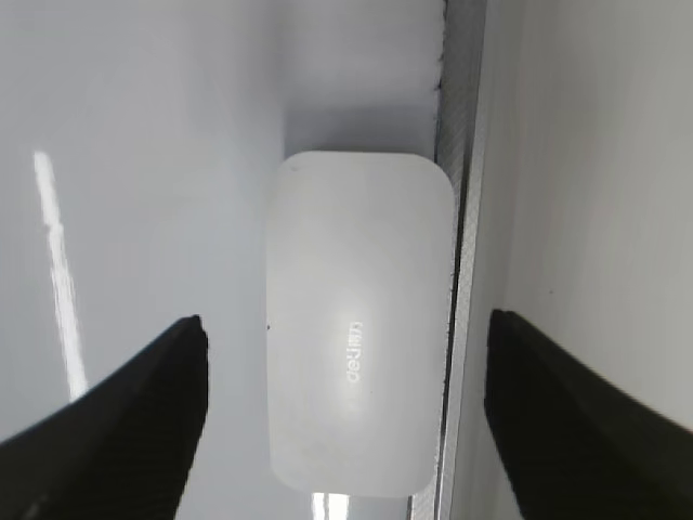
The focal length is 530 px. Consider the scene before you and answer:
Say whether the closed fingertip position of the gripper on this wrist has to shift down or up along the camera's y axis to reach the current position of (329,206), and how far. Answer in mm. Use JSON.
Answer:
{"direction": "up", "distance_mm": 37}

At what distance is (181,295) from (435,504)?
0.478 feet

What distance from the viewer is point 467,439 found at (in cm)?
23.3

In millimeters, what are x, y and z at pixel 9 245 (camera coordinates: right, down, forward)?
(-138, 2, 218)

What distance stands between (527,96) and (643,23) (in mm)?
43

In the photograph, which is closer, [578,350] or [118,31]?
[118,31]

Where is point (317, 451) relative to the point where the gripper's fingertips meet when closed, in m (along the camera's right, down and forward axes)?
(-0.011, 0.054, 0.080)

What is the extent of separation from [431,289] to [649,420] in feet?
0.352

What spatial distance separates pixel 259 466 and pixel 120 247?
11.4cm

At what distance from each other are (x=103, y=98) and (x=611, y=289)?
206 millimetres

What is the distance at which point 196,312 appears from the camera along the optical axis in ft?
0.723

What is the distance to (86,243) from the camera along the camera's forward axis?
21.5 centimetres

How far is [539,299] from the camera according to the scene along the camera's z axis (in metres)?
0.211

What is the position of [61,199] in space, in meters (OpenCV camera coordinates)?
(-0.113, -0.016, 0.211)

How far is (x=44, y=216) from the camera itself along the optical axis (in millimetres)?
213

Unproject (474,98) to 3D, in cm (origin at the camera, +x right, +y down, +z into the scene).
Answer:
(4.5, -5.0, 18.9)

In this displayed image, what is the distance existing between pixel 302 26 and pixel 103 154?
9.0 centimetres

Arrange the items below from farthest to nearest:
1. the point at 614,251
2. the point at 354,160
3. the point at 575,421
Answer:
1. the point at 614,251
2. the point at 354,160
3. the point at 575,421

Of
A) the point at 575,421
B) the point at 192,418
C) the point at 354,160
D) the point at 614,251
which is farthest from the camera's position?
the point at 614,251

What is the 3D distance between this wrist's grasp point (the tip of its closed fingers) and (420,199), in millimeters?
73

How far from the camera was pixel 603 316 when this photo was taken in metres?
0.212

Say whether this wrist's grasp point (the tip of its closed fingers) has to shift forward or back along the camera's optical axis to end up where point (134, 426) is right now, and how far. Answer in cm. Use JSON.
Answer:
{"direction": "back", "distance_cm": 3.8}

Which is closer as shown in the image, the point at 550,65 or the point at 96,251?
the point at 550,65

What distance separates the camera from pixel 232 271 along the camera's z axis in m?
0.214

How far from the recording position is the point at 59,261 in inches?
8.60

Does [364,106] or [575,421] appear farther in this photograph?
[364,106]

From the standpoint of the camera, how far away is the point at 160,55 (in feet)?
0.630
